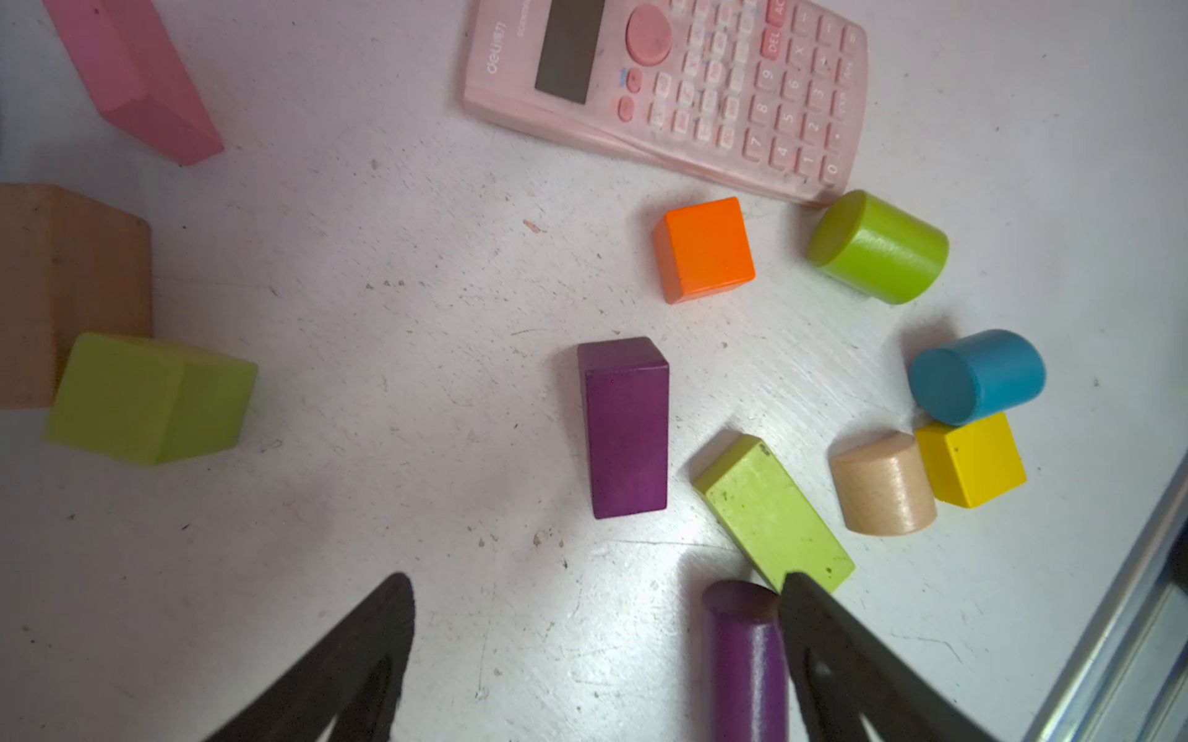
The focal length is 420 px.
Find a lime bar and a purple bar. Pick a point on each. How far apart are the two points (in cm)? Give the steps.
Lime bar: at (774, 511), depth ≈ 15.2 cm
Purple bar: at (623, 428), depth ≈ 14.5 cm
Gap in the image plane ≈ 6.3 cm
Depth gap = 15.2 - 14.5 = 0.7 cm
Total distance = sqrt(gap in the image plane^2 + depth gap^2) = sqrt(6.3^2 + 0.7^2) = 6.3 cm
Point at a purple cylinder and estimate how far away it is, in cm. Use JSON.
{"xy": [747, 663], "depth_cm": 13.8}
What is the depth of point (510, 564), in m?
0.155
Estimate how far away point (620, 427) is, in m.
0.145
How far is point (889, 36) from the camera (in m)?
0.180
